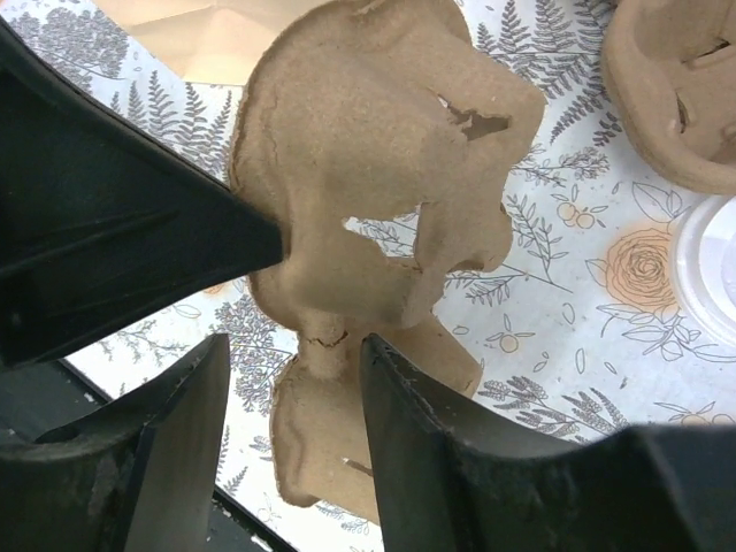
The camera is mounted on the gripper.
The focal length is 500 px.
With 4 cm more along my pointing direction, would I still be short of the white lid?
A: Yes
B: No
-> A
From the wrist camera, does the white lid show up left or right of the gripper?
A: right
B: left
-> A
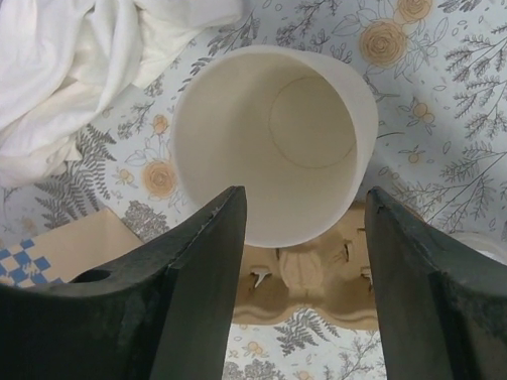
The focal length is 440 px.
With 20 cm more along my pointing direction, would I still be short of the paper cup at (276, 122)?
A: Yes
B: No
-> B
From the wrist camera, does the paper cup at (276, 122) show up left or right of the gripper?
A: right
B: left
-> B
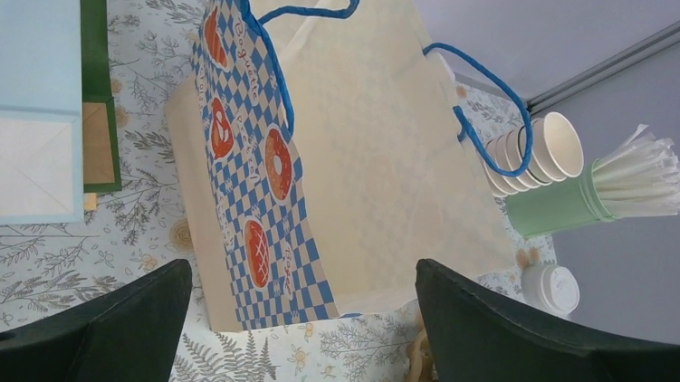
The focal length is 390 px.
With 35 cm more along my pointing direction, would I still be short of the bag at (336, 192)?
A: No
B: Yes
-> A
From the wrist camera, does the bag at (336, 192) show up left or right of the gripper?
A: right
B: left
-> A
